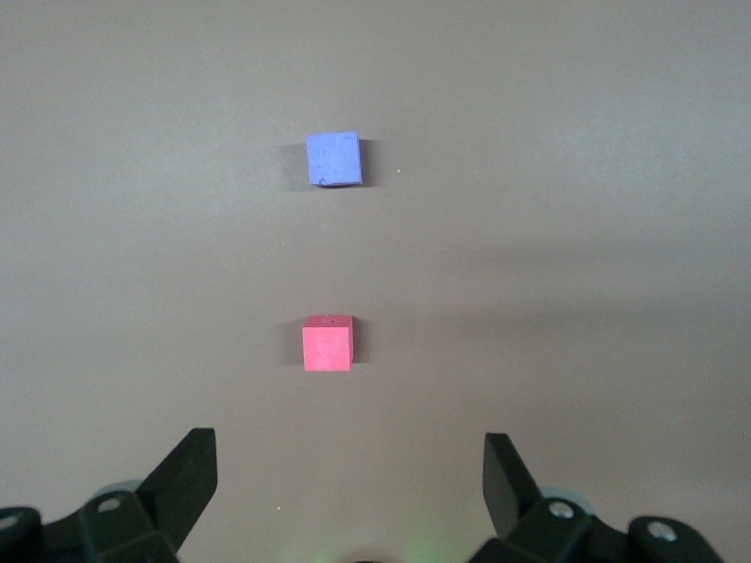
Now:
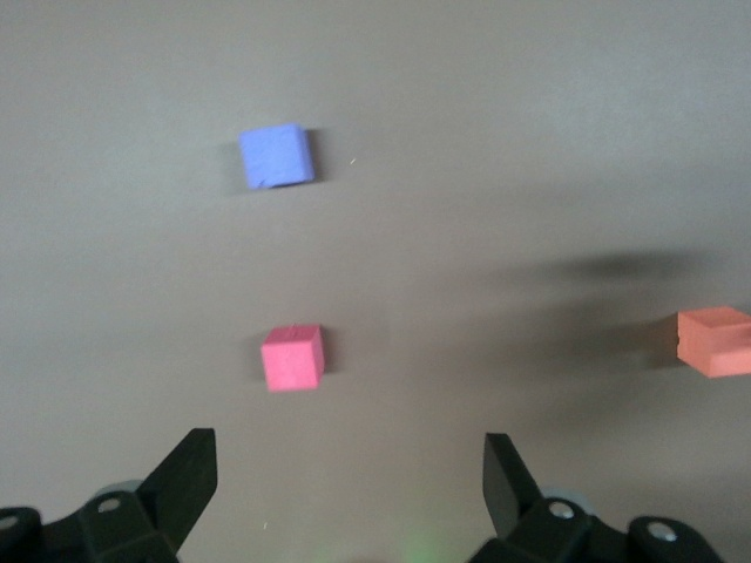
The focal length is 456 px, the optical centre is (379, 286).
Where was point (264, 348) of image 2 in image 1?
[304, 330]
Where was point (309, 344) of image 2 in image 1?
[346, 330]
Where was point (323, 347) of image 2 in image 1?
[353, 338]
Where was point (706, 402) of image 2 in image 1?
[697, 416]
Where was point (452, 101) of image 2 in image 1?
[490, 126]
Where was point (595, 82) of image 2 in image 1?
[613, 121]
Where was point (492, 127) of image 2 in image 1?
[523, 151]
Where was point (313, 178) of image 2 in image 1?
[363, 182]
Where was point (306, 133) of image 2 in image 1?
[361, 142]
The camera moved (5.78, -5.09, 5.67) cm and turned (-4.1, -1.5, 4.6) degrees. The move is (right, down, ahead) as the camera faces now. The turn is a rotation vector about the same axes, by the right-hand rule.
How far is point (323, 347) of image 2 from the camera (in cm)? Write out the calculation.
Same point in image 1: (353, 338)
Lens distortion: small
With the camera's turn undone = (353, 338) rotated by (4.1, 1.5, -4.6) degrees = (368, 307)
Parallax in x = 368 - 323 = 45 px
Pixels from centre = 368 - 379 = -11 px
Depth = (focal length * move right - pixels from centre * move ahead) / parallax = (456 * 5.78 - (-11) * 5.67) / 45 = (2635.68 - (-62.37)) / 45 = 2698.05 / 45 = 60.0 cm
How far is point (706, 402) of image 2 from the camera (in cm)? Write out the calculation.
Same point in image 1: (697, 416)
Lens distortion: small
With the camera's turn undone = (697, 416) rotated by (4.1, 1.5, -4.6) degrees = (718, 357)
Parallax in y = 357 - 402 = -45 px
Pixels from centre = 357 - 286 = 71 px
Depth = (focal length * move down - pixels from centre * move ahead) / parallax = (456 * (-5.09) - 71 * 5.67) / (-45) = (-2321.04 - 402.57) / (-45) = -2723.61 / (-45) = 60.5 cm
